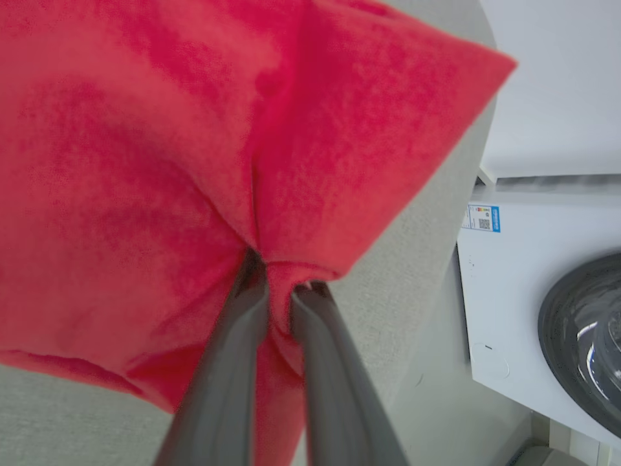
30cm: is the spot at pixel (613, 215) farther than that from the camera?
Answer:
Yep
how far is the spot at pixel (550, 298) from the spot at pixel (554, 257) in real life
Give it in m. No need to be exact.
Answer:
0.12m
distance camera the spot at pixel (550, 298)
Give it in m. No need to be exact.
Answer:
0.86m
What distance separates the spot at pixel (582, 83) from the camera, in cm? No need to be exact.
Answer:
57cm
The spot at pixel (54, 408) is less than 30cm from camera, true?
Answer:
Yep
